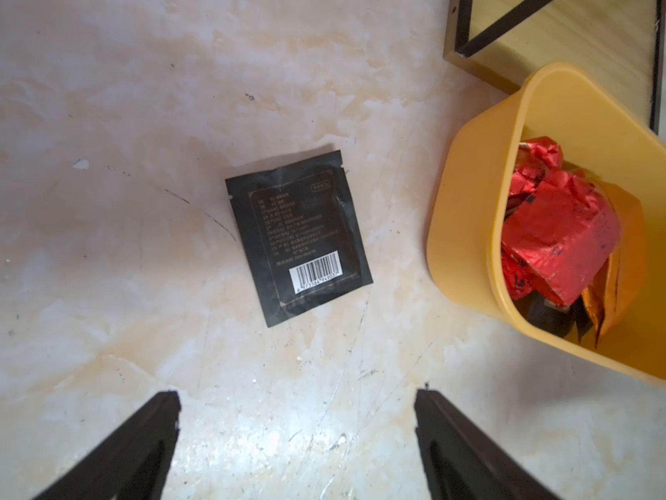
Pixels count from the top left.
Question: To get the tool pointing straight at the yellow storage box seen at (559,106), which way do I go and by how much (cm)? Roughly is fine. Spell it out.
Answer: nineteen centimetres right; eight centimetres up

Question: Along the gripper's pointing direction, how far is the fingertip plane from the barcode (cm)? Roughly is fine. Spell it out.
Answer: nine centimetres

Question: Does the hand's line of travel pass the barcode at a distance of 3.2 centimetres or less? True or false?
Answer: true

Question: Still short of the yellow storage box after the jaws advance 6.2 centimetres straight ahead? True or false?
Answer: true

